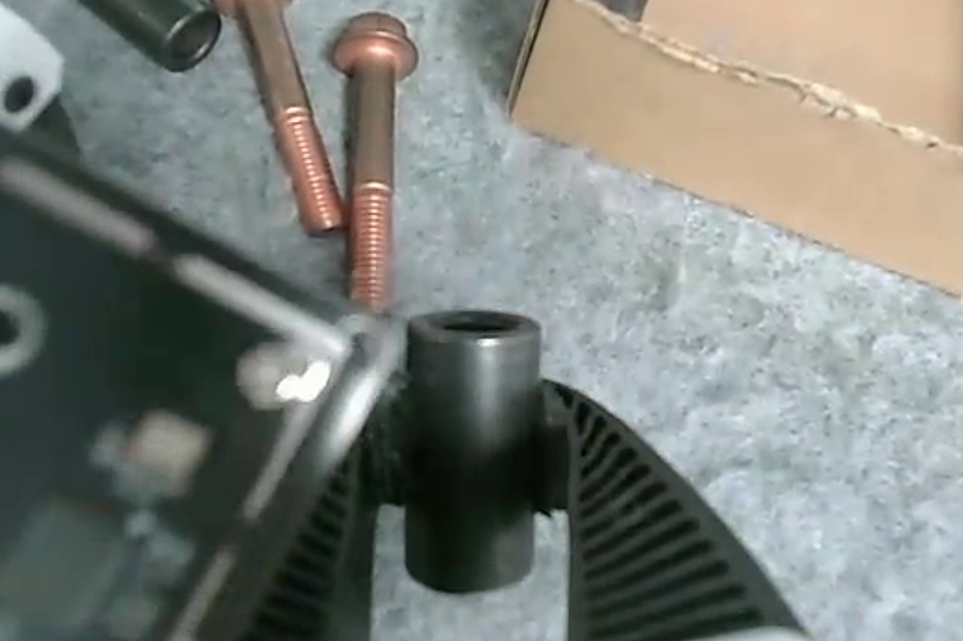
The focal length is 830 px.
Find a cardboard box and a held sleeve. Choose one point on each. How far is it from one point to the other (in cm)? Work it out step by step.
Cardboard box: pixel (771, 160), depth: about 18.9 cm
Held sleeve: pixel (471, 493), depth: about 11.2 cm
Offset across the image: about 8.2 cm
Depth offset = 18.9 - 11.2 = 7.7 cm
Total distance = sqrt(offset across the image^2 + depth offset^2) = sqrt(8.2^2 + 7.7^2) = 11.2 cm
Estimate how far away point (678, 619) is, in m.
0.082
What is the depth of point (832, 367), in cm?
19.4
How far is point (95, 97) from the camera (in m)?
0.187
